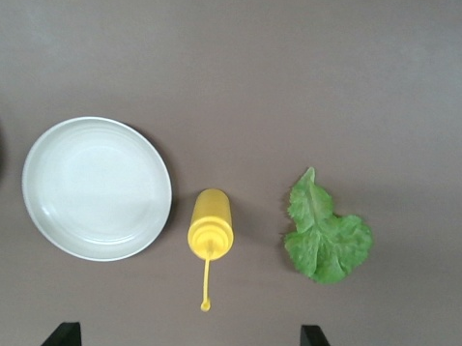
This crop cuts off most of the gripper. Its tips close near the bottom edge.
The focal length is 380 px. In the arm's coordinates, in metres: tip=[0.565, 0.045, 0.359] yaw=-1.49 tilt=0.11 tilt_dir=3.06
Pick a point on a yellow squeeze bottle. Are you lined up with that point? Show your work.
Yellow squeeze bottle: at (211, 234)
Going straight down, the gripper lands at: (213, 181)
Offset right in the picture ≈ 0.001 m
Offset up in the picture ≈ -0.026 m
Picture right, in the arm's axes = (cos(yaw), sin(yaw)) = (cos(-1.49), sin(-1.49)) = (0.081, -0.997)
Picture up, in the arm's axes = (-sin(yaw), cos(yaw)) = (0.997, 0.081)
Move = offset right · picture right + offset up · picture up = 0.001 · (0.081, -0.997) + (-0.026) · (0.997, 0.081) = (-0.026, -0.003) m
Goal = tip + move = (0.565, 0.045) + (-0.026, -0.003) = (0.539, 0.042) m
Length of the move = √((-0.026)² + (-0.003)²) = 0.026 m
Lined up (within 0.02 m)? 0.026 ≥ 0.02, so no
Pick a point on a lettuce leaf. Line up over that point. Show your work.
Lettuce leaf: at (329, 244)
Going straight down, the gripper lands at: (213, 181)
Offset right in the picture ≈ 0.161 m
Offset up in the picture ≈ -0.088 m
Picture right, in the arm's axes = (cos(yaw), sin(yaw)) = (cos(-1.49), sin(-1.49)) = (0.081, -0.997)
Picture up, in the arm's axes = (-sin(yaw), cos(yaw)) = (0.997, 0.081)
Move = offset right · picture right + offset up · picture up = 0.161 · (0.081, -0.997) + (-0.088) · (0.997, 0.081) = (-0.075, -0.168) m
Goal = tip + move = (0.565, 0.045) + (-0.075, -0.168) = (0.490, -0.123) m
Length of the move = √((-0.075)² + (-0.168)²) = 0.184 m
Lined up to begin with (within 0.02 m)? 0.184 ≥ 0.02, so no
